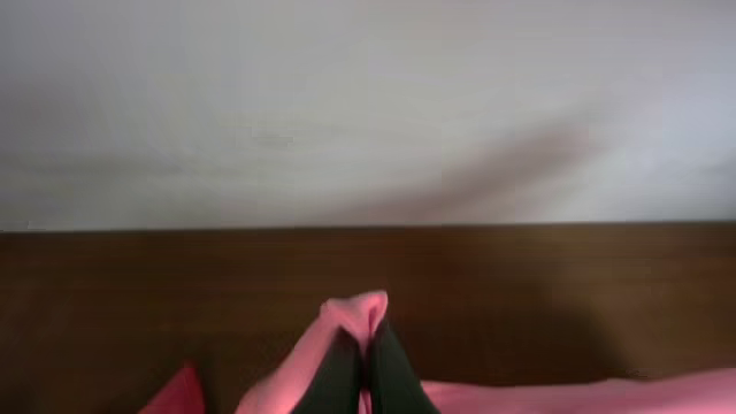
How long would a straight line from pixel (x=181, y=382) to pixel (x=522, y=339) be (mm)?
roughly 419 millimetres
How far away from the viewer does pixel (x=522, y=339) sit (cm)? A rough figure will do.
roughly 50 centimetres
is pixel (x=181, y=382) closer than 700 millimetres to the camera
yes
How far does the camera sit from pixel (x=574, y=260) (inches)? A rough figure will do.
roughly 23 inches
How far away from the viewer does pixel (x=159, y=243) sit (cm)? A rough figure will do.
roughly 52 centimetres
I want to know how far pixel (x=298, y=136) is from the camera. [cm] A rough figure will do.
roughly 42 centimetres
